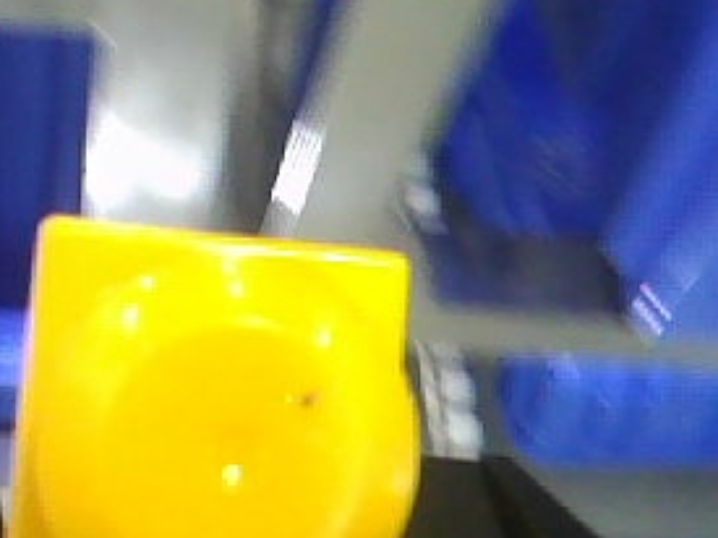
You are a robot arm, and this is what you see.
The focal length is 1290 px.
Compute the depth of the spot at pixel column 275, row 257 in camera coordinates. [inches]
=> 4.0 inches
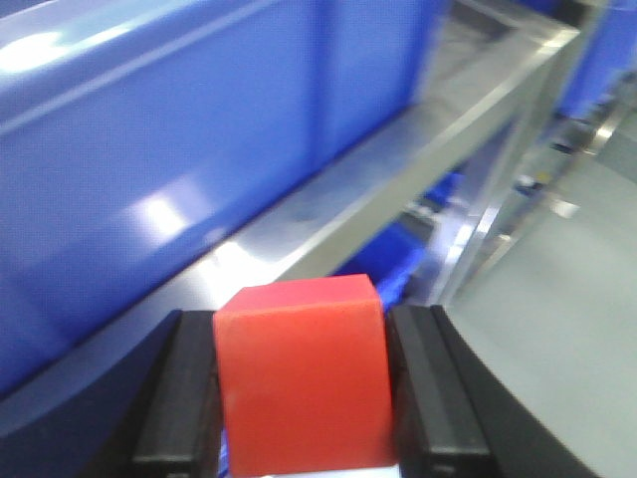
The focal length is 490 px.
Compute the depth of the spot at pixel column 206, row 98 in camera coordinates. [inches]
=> 8.8 inches
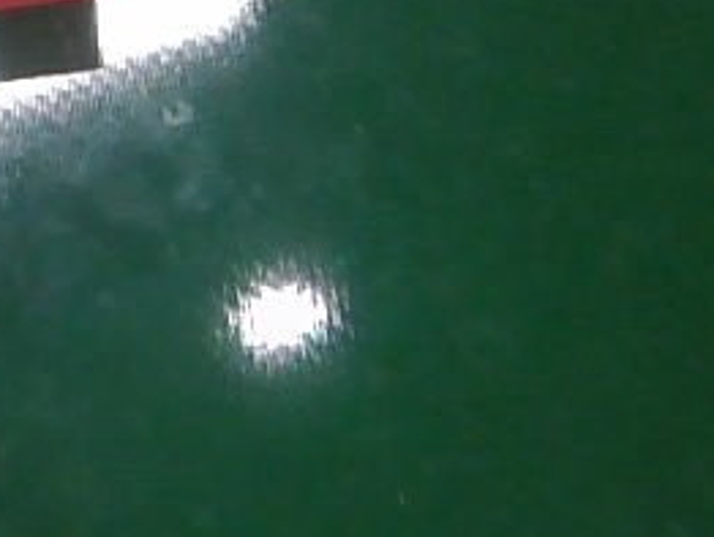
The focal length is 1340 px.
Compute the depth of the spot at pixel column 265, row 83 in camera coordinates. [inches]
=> 14.5 inches
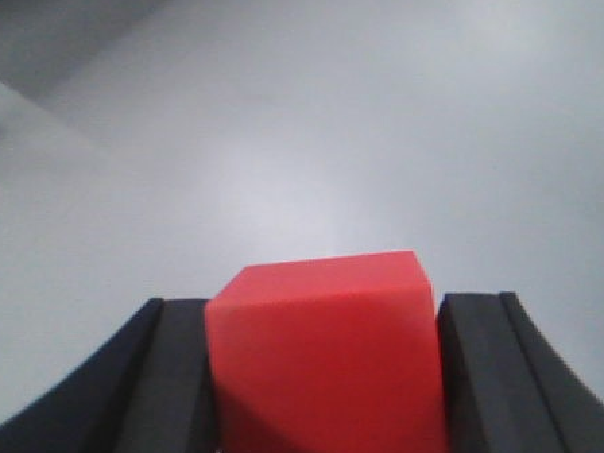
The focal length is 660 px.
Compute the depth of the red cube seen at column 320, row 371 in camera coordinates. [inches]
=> 3.9 inches
